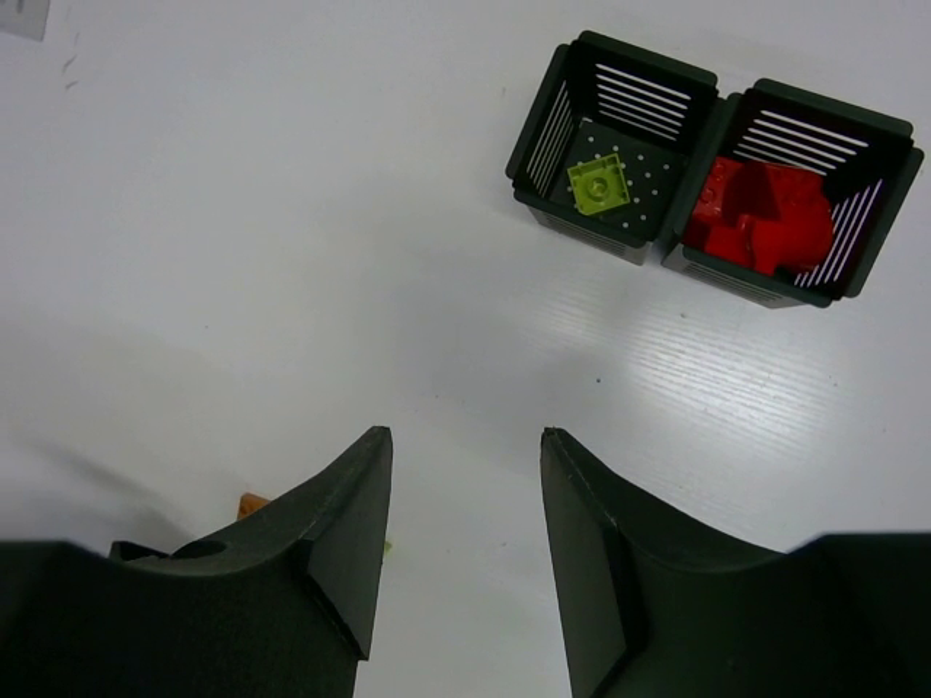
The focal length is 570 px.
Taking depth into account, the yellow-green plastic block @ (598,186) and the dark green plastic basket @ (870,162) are 14.6 centimeters apart.
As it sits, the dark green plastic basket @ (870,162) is 10.7 centimeters tall.
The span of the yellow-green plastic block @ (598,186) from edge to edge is 3.1 centimeters.
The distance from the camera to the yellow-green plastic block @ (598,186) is 36.5 centimeters.
